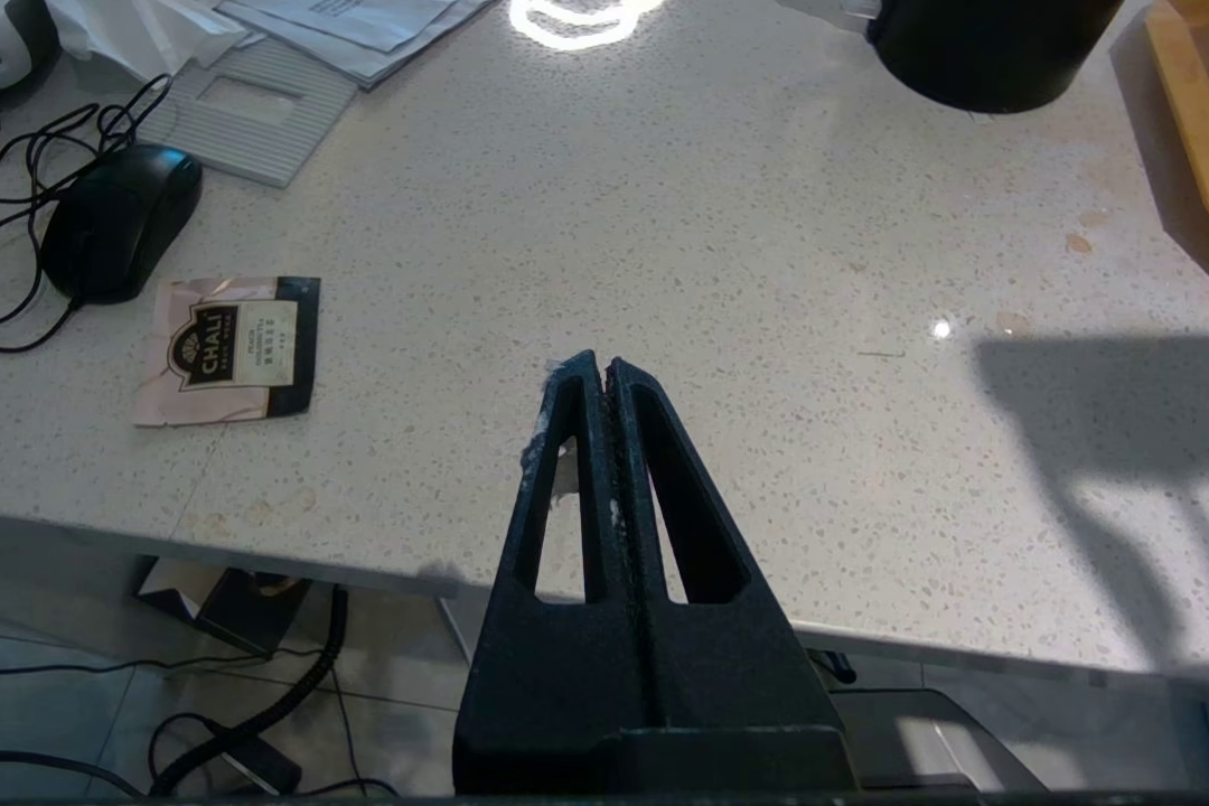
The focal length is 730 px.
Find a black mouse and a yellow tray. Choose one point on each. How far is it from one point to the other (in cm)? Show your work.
Black mouse: at (123, 208), depth ≈ 40.7 cm
Yellow tray: at (1198, 48), depth ≈ 50.4 cm
Offset in the image plane ≈ 69.9 cm
Depth offset = 50.4 - 40.7 = 9.7 cm
Total distance = sqrt(offset in the image plane^2 + depth offset^2) = sqrt(69.9^2 + 9.7^2) = 70.6 cm
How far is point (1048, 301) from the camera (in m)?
0.407
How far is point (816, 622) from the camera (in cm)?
32.3
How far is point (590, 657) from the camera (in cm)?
7.8
